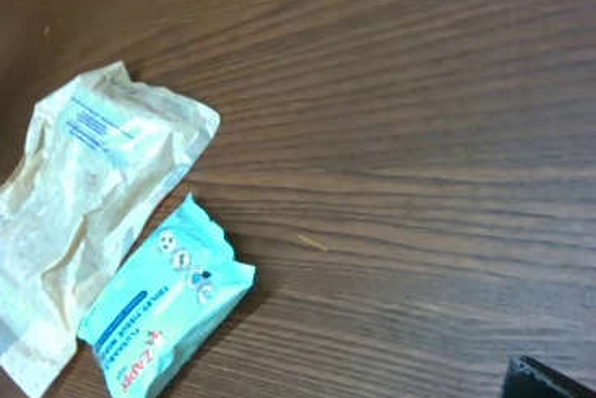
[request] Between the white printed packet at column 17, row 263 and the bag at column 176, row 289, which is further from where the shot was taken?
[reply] It's the white printed packet.
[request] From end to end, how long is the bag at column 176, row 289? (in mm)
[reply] close to 107 millimetres
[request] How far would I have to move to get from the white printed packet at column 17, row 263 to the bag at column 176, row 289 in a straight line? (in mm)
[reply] They're about 152 millimetres apart.
